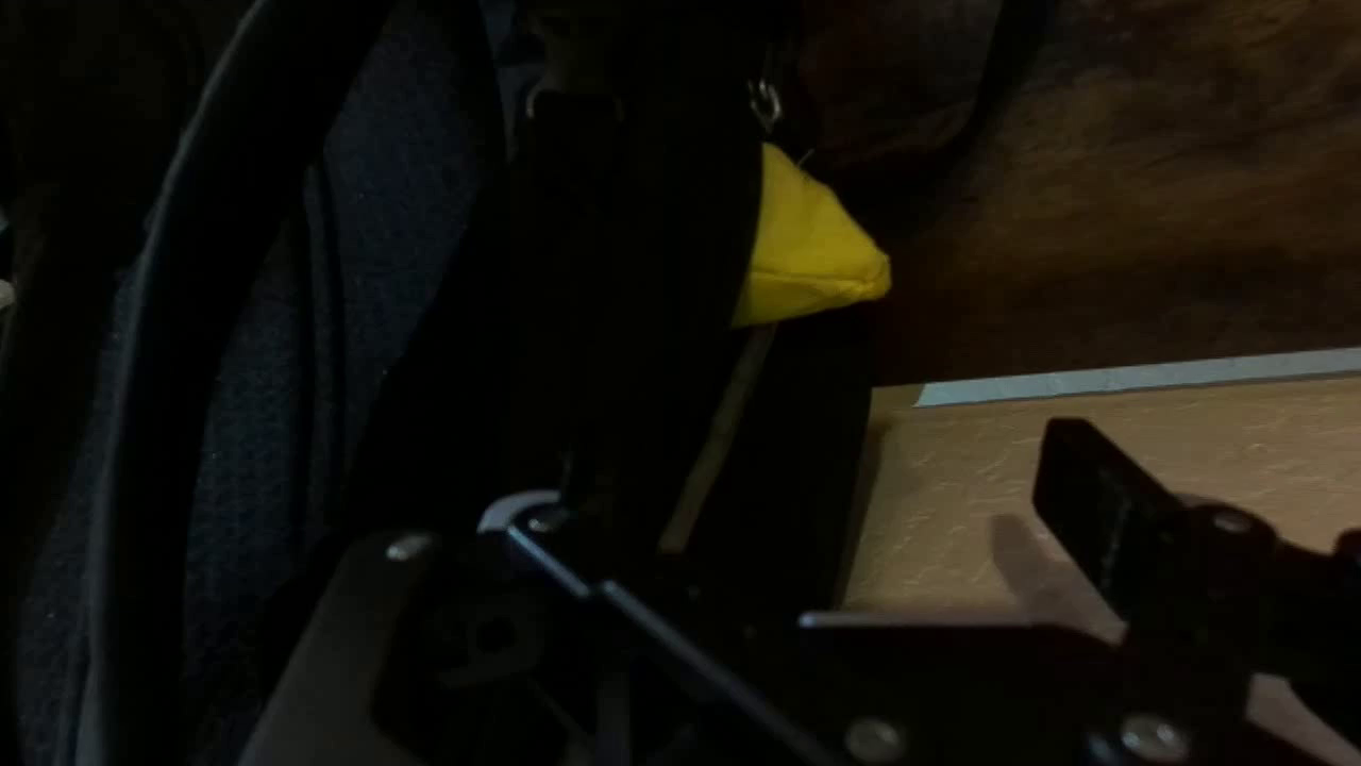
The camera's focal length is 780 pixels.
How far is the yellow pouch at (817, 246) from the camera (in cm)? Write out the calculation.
Physical size ≈ 3.4 cm
Edge pixels: (756, 236), (887, 258)
Size in the image = √((887 − 756)² + (258 − 236)²) = 133 px
Depth = focal length × physical size ÷ size in the image = 780 × 3.4 ÷ 133 = 19.9 cm
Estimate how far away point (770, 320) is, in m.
0.22
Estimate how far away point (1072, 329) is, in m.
0.29
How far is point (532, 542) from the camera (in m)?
0.11
